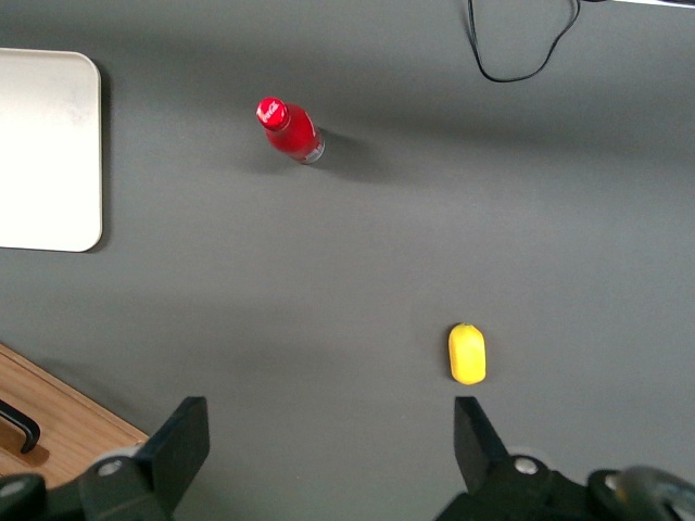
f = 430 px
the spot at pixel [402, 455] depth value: 62.1 centimeters
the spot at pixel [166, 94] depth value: 55.8 centimeters
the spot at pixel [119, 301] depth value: 59.4 centimeters
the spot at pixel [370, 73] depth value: 54.8 centimeters
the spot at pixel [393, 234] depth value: 57.6 centimeters
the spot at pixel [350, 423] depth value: 61.6 centimeters
